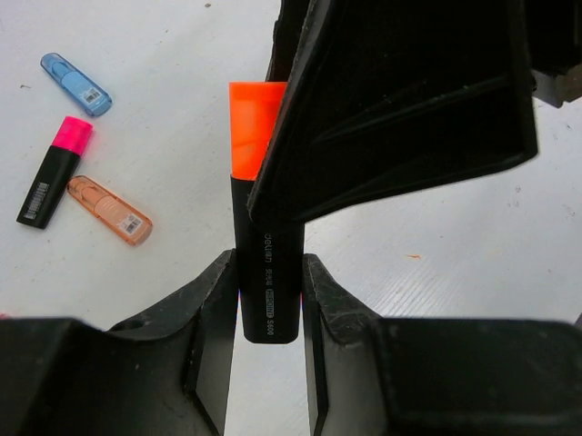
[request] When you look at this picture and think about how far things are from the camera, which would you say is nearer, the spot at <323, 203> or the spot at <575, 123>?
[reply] spot at <323, 203>
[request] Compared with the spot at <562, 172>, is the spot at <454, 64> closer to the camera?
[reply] Yes.
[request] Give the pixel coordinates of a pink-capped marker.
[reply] <53, 173>
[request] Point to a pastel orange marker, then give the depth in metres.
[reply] <110, 209>, 0.305 metres
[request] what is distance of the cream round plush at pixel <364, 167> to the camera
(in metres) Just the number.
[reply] Not in view.
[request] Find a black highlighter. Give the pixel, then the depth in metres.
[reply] <267, 282>, 0.139 metres
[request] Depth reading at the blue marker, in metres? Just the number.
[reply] 0.338
